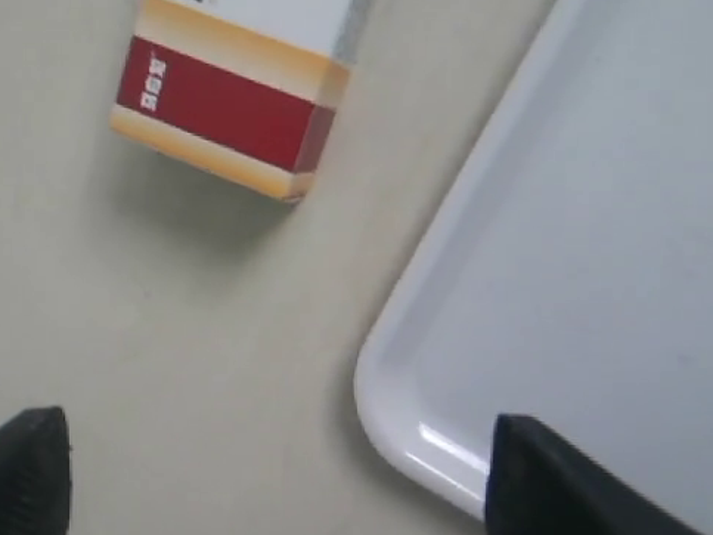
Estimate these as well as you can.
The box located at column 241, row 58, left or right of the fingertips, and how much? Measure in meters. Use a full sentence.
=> The side offset from the fingertips to the box located at column 241, row 58 works out to 0.012 m left.
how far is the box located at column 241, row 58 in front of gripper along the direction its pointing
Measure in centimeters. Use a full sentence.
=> The gripper's remaining advance to be level with the box located at column 241, row 58 is 11.1 cm.
